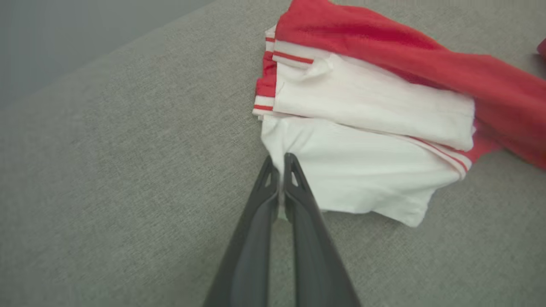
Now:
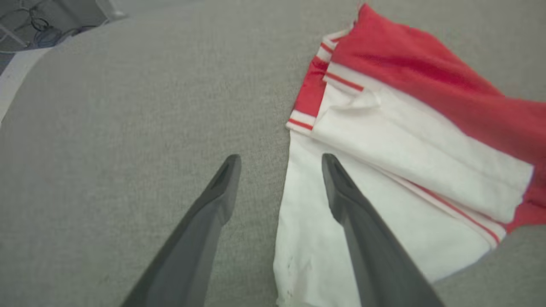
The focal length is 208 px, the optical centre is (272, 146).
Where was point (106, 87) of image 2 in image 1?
out of view
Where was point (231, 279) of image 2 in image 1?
out of view
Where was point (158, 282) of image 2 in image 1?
on the gripper
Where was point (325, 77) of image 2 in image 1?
moved
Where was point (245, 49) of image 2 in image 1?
[79, 179]
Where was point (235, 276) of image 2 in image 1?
out of view
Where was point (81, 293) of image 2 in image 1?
out of view
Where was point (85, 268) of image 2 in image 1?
out of view
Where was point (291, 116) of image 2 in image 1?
moved
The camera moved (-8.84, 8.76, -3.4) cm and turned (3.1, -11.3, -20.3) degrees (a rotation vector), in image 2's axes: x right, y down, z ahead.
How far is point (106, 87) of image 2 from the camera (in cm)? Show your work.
In image 1: out of view, so can't triangulate
Estimated depth ≈ 20.7 cm
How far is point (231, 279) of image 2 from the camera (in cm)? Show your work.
In image 1: out of view, so can't triangulate
Estimated depth ≈ 13.4 cm
